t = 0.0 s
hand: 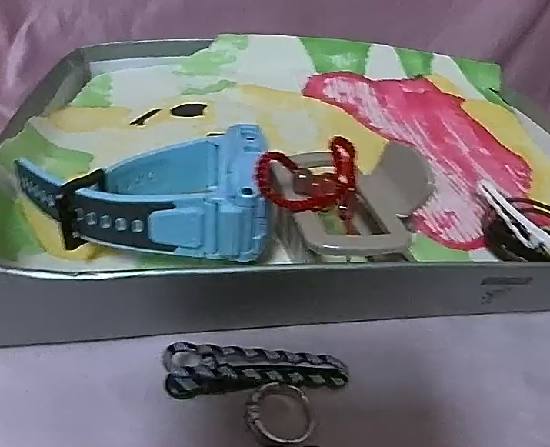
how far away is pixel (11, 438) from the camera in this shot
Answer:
111mm
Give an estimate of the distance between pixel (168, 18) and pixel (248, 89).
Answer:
630mm
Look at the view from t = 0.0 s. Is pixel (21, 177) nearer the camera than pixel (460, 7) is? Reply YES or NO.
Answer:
YES
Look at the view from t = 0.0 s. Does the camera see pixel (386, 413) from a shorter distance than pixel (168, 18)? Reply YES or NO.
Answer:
YES
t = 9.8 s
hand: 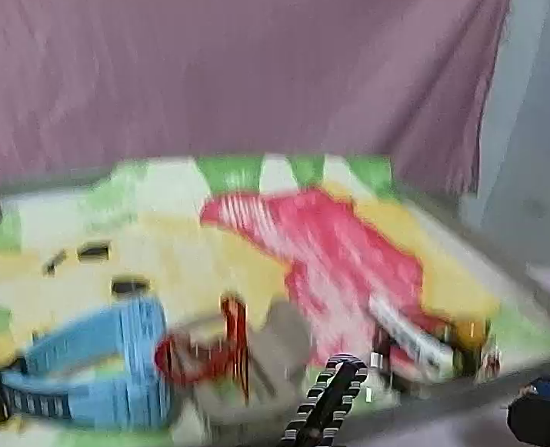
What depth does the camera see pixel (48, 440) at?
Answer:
159mm
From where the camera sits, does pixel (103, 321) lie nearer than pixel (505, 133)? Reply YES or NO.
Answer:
YES
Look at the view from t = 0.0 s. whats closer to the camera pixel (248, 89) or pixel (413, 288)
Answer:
pixel (413, 288)
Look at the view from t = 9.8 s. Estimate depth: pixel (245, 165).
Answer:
385mm
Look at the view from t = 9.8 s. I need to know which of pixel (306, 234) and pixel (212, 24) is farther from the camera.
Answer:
pixel (212, 24)
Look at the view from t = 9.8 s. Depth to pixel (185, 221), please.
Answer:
340mm
